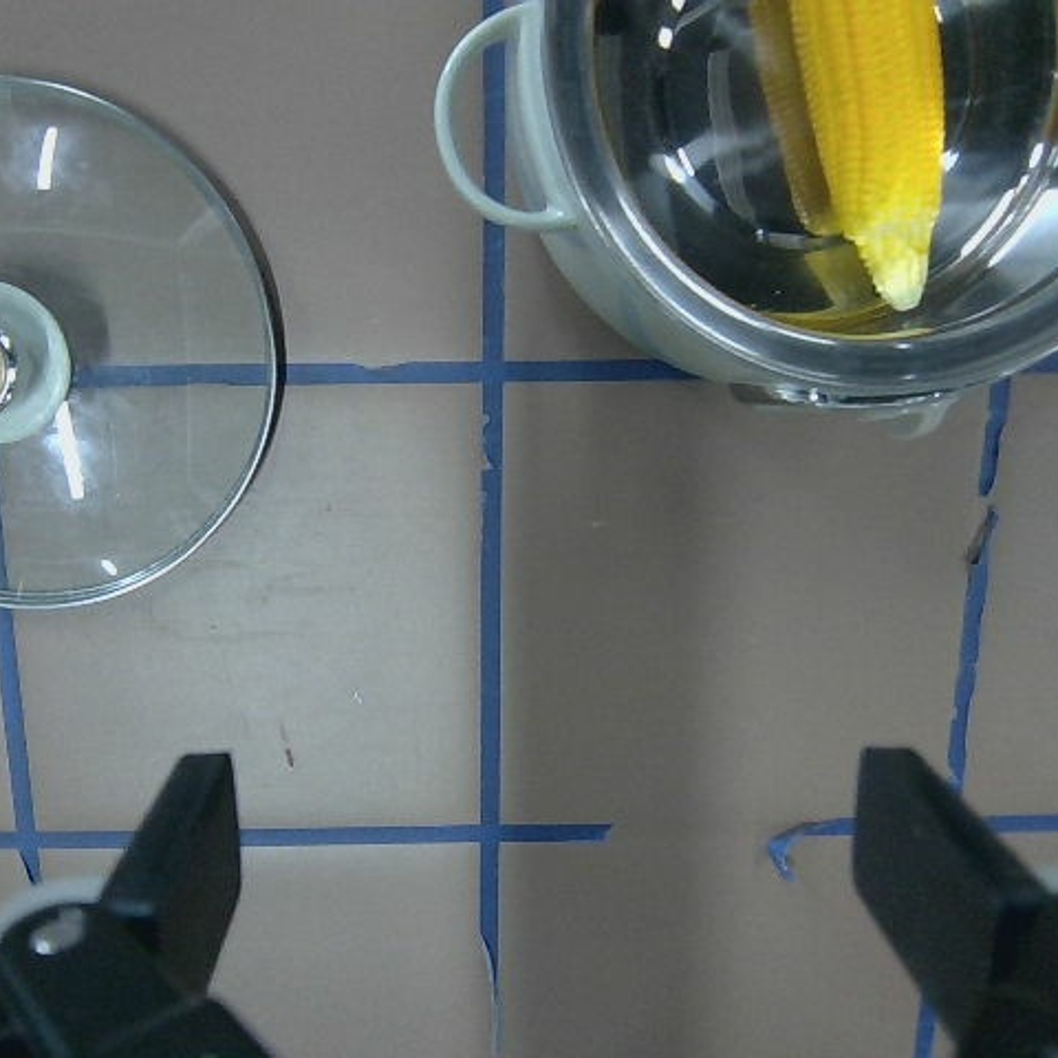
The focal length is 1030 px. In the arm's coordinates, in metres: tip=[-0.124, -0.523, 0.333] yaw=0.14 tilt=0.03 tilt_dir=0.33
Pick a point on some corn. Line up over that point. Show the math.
Corn: at (865, 54)
Spot straight below the gripper: (488, 465)
Gap right in the image ≈ 0.132 m
Gap up in the image ≈ 0.158 m
Image right, in the arm's axes = (cos(yaw), sin(yaw)) = (cos(0.14), sin(0.14)) = (0.990, 0.140)
Image up, in the arm's axes = (-sin(yaw), cos(yaw)) = (-0.140, 0.990)
Move = gap right * image right + gap up * image up = 0.132 * (0.990, 0.140) + 0.158 * (-0.140, 0.990) = (0.109, 0.175) m
Goal = tip + move = (-0.124, -0.523) + (0.109, 0.175) = (-0.015, -0.348) m
Length of the move = sqrt(0.109^2 + 0.175^2) = 0.206 m
Lined up before moving (within 0.02 m)? 0.206 >= 0.02, so no
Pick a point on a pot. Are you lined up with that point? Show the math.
Pot: at (644, 153)
Spot straight below the gripper: (488, 465)
Gap right in the image ≈ 0.064 m
Gap up in the image ≈ 0.134 m
Image right, in the arm's axes = (cos(yaw), sin(yaw)) = (cos(0.14), sin(0.14)) = (0.990, 0.140)
Image up, in the arm's axes = (-sin(yaw), cos(yaw)) = (-0.140, 0.990)
Move = gap right * image right + gap up * image up = 0.064 * (0.990, 0.140) + 0.134 * (-0.140, 0.990) = (0.045, 0.142) m
Goal = tip + move = (-0.124, -0.523) + (0.045, 0.142) = (-0.079, -0.381) m
Length of the move = sqrt(0.045^2 + 0.142^2) = 0.149 m
Lined up (within 0.02 m)? 0.149 >= 0.02, so no
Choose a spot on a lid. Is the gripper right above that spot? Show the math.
Lid: at (18, 320)
Spot straight below the gripper: (488, 465)
Gap right in the image ≈ -0.199 m
Gap up in the image ≈ 0.071 m
Image right, in the arm's axes = (cos(yaw), sin(yaw)) = (cos(0.14), sin(0.14)) = (0.990, 0.140)
Image up, in the arm's axes = (-sin(yaw), cos(yaw)) = (-0.140, 0.990)
Move = gap right * image right + gap up * image up = -0.199 * (0.990, 0.140) + 0.071 * (-0.140, 0.990) = (-0.207, 0.042) m
Goal = tip + move = (-0.124, -0.523) + (-0.207, 0.042) = (-0.331, -0.481) m
Length of the move = sqrt((-0.207)^2 + 0.042^2) = 0.211 m
Lined up (within 0.02 m)? 0.211 >= 0.02, so no
